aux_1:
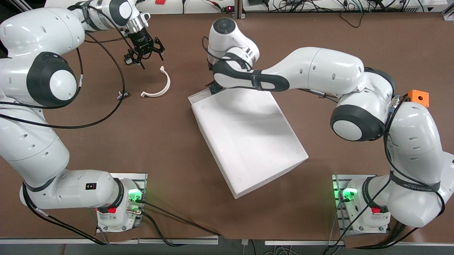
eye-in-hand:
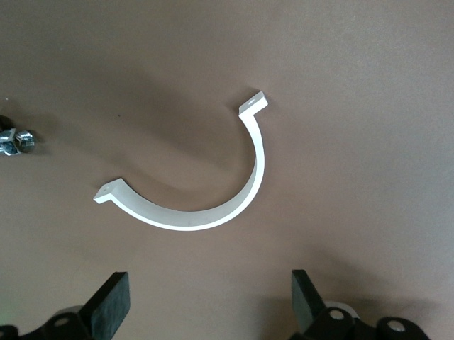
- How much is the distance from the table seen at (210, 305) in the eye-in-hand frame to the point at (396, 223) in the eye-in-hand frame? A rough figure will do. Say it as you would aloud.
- Two hundred sixty millimetres
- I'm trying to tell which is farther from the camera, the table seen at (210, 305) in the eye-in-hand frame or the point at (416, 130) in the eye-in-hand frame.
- The table seen at (210, 305) in the eye-in-hand frame
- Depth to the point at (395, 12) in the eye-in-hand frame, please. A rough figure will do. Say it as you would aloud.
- Two hundred five millimetres
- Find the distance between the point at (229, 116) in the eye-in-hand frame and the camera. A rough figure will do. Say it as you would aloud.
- Two hundred forty-eight millimetres
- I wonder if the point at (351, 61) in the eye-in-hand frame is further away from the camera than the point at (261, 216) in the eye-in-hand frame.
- No
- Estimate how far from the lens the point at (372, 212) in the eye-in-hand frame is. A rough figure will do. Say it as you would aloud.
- Two hundred ninety-six millimetres
